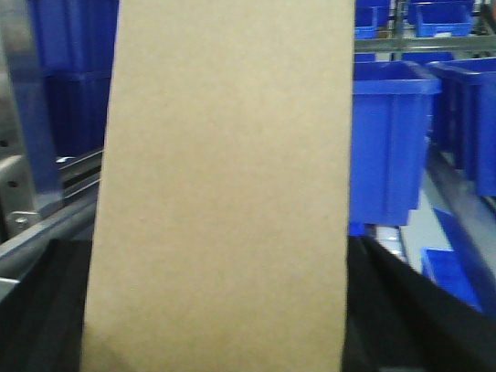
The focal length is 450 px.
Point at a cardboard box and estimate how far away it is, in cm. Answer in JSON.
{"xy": [226, 160], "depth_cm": 8.2}
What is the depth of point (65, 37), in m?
0.817
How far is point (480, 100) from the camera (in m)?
0.585
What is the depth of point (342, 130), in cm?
8.6
